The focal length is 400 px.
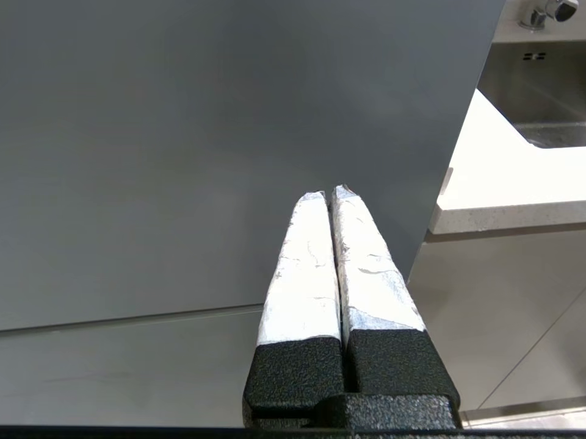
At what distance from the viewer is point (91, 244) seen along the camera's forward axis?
0.946ft

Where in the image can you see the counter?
(541,183)

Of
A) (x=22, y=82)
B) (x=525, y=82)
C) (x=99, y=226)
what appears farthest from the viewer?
(x=525, y=82)

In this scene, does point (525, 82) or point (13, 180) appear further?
point (525, 82)

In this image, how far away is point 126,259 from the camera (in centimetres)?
30.5

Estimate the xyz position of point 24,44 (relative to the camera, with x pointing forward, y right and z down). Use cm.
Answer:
(19.3, -13.2, -8.6)

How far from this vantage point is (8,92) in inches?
8.17

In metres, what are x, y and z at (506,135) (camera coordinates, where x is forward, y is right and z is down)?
(0.511, 0.277, -0.109)

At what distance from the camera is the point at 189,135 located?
0.24 metres

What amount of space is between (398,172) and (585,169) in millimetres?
317

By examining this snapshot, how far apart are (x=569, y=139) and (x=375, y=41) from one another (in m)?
0.90

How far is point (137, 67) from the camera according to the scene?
0.21 metres

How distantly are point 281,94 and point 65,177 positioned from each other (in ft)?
0.47

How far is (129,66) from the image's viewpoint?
0.686 ft

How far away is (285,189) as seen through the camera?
28.4 cm

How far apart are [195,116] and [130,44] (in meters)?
0.05

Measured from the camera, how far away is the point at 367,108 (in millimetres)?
250

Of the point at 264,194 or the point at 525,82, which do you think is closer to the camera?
the point at 264,194
